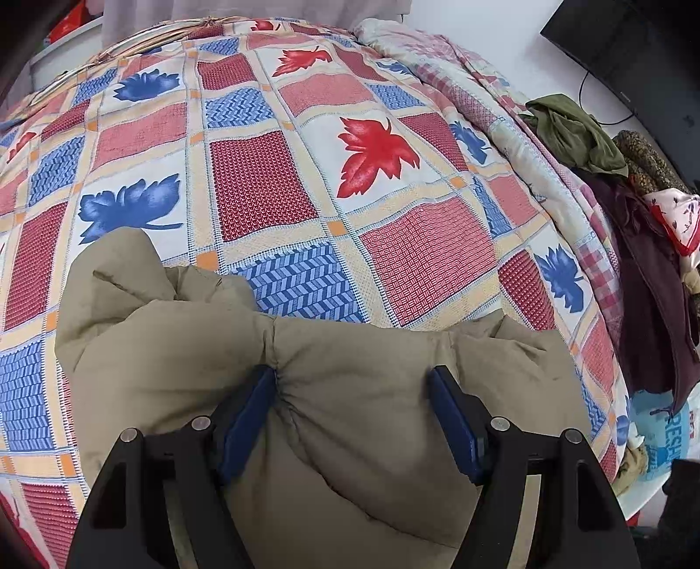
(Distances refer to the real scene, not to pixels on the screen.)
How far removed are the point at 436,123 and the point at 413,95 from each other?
12.0 cm

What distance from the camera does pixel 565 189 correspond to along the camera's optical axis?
36.0 centimetres

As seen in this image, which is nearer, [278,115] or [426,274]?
[426,274]

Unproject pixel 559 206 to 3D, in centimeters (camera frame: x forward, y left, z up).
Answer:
(37.3, -38.6, 17.4)

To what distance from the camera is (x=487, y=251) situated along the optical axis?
0.860 feet

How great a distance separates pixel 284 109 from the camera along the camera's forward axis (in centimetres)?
30.4

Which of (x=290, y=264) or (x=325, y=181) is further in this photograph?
(x=325, y=181)

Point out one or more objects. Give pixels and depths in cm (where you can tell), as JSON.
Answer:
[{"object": "rolled pink checked quilt", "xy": [472, 88], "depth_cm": 45.0}, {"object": "dark screen", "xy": [635, 47]}, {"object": "khaki padded jacket", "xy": [183, 341]}]

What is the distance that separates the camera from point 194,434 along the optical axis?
0.220 ft

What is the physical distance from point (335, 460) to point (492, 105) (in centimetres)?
68.5

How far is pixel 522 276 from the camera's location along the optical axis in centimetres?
26.8

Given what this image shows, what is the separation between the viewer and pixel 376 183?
0.278 meters

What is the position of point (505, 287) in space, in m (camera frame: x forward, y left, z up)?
(0.254, -0.161, 0.013)

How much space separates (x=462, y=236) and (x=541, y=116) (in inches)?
17.73

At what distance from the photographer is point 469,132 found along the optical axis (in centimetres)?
43.6

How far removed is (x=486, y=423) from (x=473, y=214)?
0.868 feet

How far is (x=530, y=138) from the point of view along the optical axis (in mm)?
396

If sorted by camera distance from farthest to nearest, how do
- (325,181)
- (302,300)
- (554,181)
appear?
(554,181) → (325,181) → (302,300)
